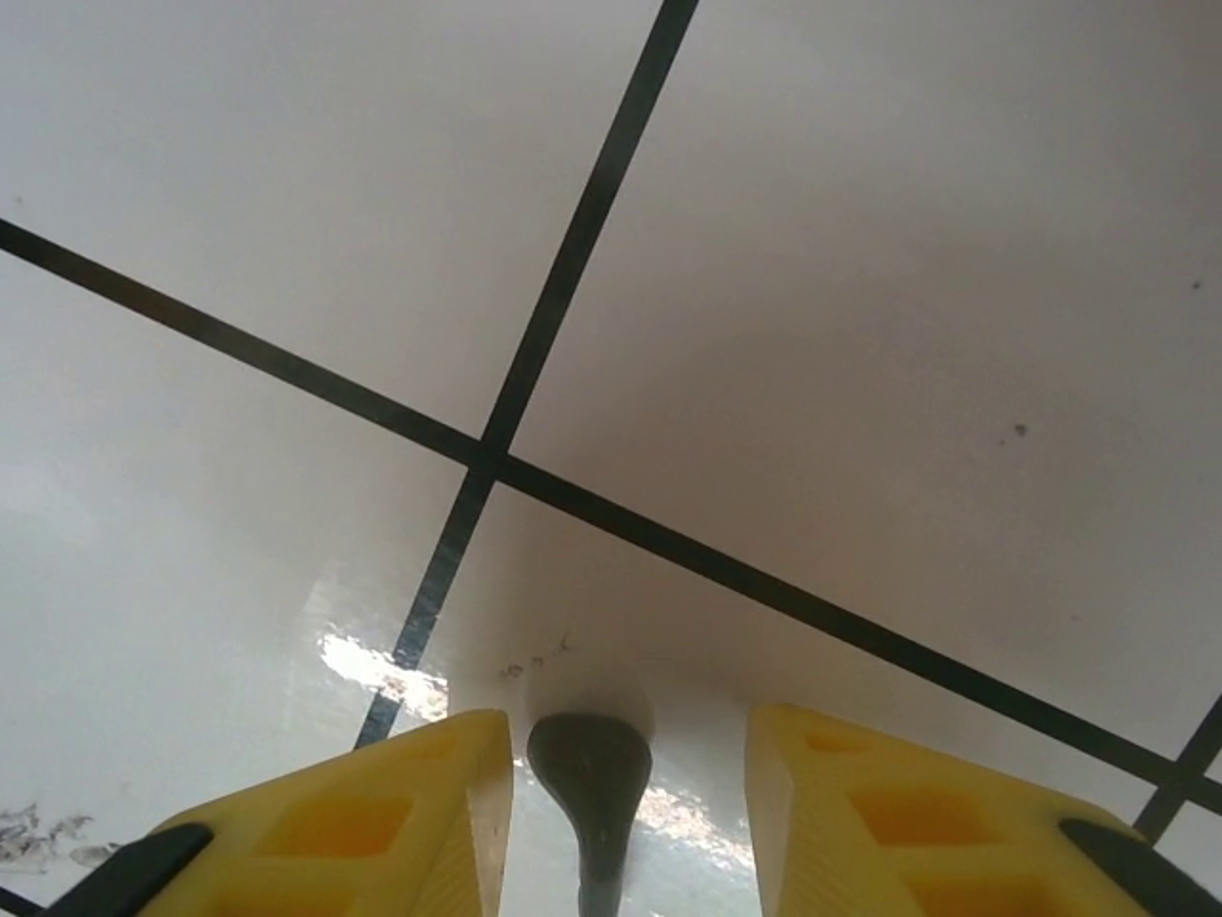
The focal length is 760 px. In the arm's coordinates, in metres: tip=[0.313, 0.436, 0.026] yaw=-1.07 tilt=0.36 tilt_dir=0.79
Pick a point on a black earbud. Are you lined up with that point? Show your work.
Black earbud: pixel (589, 774)
Spot straight below the gripper: (634, 709)
Error right in the picture ≈ -0.006 m
Error up in the picture ≈ -0.006 m
Picture right, in the arm's axes = (cos(yaw), sin(yaw)) = (cos(-1.07), sin(-1.07)) = (0.480, -0.877)
Picture up, in the arm's axes = (-sin(yaw), cos(yaw)) = (0.877, 0.480)
Move = error right × picture right + error up × picture up = -0.006 × (0.480, -0.877) + (-0.006) × (0.877, 0.480) = (-0.008, 0.002) m
Target = tip + move = (0.313, 0.436) + (-0.008, 0.002) = (0.305, 0.438) m
Length of the move = √((-0.008)² + 0.002²) = 0.008 m
Lined up (within 0.02 m)? 0.008 < 0.02, so yes
